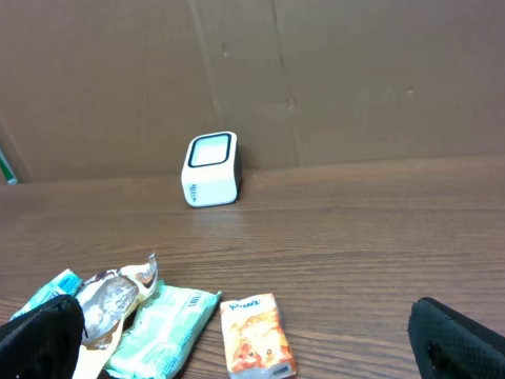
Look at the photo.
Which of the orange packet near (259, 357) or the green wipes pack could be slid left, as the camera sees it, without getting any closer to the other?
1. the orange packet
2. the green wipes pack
2
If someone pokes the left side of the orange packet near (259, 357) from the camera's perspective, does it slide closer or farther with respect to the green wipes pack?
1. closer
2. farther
2
